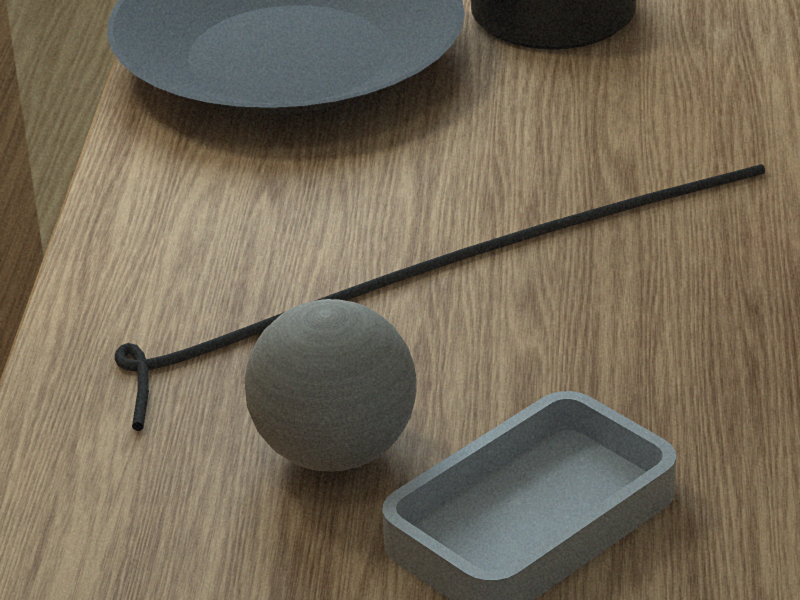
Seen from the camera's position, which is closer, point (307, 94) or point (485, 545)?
point (485, 545)

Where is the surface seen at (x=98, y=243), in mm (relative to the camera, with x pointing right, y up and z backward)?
(-136, 25, -1064)

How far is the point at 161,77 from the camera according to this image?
1153 millimetres

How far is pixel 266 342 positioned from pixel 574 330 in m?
0.158

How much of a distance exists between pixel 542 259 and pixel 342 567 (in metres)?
0.217

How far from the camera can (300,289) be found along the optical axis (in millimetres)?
1028

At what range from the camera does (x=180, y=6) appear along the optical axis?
4.004 feet

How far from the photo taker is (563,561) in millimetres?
864

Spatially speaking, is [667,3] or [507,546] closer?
[507,546]

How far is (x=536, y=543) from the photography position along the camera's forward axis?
88.1cm

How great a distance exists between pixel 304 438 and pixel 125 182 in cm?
25.8

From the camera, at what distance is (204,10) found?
1225 mm

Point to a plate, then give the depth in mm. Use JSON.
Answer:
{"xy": [280, 47], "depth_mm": 1198}

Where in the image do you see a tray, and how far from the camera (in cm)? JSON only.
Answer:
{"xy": [529, 500], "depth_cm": 90.2}

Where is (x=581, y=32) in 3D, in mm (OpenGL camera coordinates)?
(91, 134, -1187)

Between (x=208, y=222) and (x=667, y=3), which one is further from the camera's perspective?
(x=667, y=3)

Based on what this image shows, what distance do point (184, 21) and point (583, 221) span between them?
269mm

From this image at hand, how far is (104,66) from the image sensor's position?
2.856 metres

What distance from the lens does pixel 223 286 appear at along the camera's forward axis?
1.032 metres
